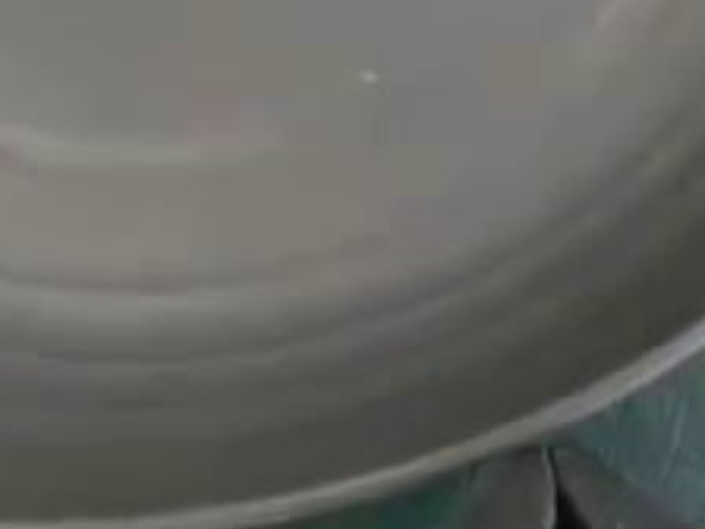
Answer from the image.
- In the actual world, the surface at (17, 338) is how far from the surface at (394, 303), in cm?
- 4.7 centimeters.
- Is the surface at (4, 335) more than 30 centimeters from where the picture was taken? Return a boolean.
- False
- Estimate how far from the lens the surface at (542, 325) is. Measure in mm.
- 124 millimeters.
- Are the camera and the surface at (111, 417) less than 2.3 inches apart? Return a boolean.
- False
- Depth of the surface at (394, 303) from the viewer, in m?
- 0.130 meters.
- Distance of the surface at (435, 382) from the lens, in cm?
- 12.2 centimeters.
